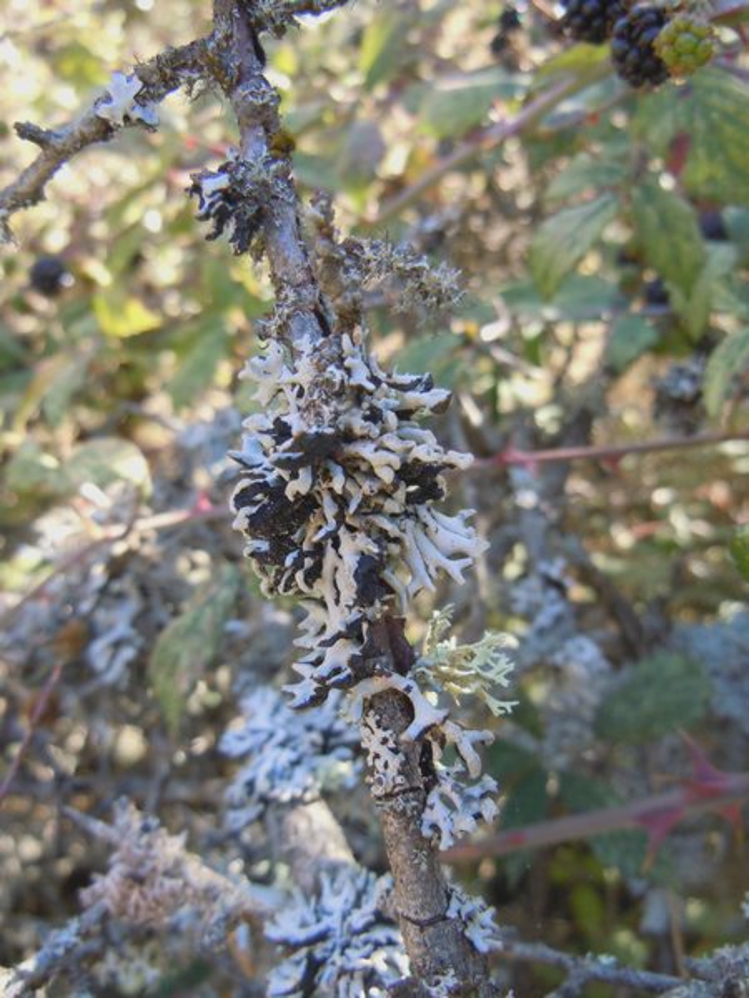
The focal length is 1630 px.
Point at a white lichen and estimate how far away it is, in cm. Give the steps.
Position in the image: (347, 496)
Edge pixels: (333, 336), (357, 679)
Size in pixels = sqrt((357 - 333)^2 + (679 - 336)^2) = 344 px
Real size ≈ 5.5 cm
Depth = focal length * real size / size in pixels = 1630 * 5.5 / 344 = 26.1 cm
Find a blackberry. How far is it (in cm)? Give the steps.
Position in the image: (686, 45)
Edge pixels: (673, 75), (698, 19)
Size in pixels = sqrt((698 - 673)^2 + (75 - 19)^2) = 61 px
Real size ≈ 1.3 cm
Depth = focal length * real size / size in pixels = 1630 * 1.3 / 61 = 34.7 cm
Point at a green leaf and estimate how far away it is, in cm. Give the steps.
Position in the image: (192, 644)
Edge pixels: (162, 712), (230, 566)
Size in pixels = sqrt((230 - 162)^2 + (712 - 566)^2) = 161 px
Real size ≈ 3.9 cm
Depth = focal length * real size / size in pixels = 1630 * 3.9 / 161 = 39.5 cm
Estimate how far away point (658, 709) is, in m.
0.426
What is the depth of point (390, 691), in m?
0.261
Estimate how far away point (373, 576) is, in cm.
25.5
